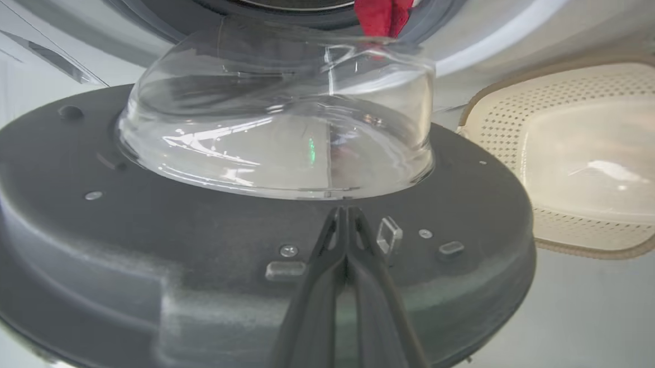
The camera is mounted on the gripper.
Operator: Is the spot at (176, 143) farther from the camera than the spot at (553, 211), or is it the other way around? Reply in plain English.
Robot: The spot at (553, 211), by depth.
Operator: Find the difference in distance from the camera, the spot at (620, 242) versus the spot at (209, 184). Give it in metres. Reply in plain English.
Robot: Close to 0.19 metres.
Operator: What's the length of the vector from the spot at (209, 184) to the spot at (560, 316)? Give it in metres. Reply in plain English.
Robot: Close to 0.52 metres.
Operator: Check whether the spot at (106, 195) lies at a greater depth than the spot at (581, 366).
Robot: Nope
